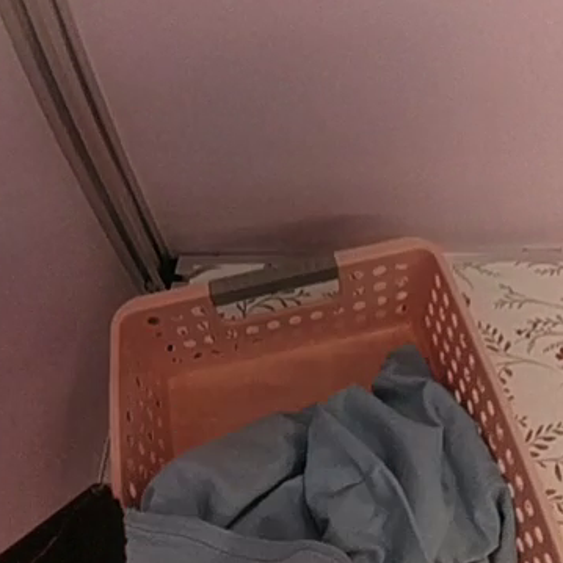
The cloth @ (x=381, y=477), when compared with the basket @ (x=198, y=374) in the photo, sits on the right.
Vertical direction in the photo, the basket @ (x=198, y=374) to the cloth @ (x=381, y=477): down.
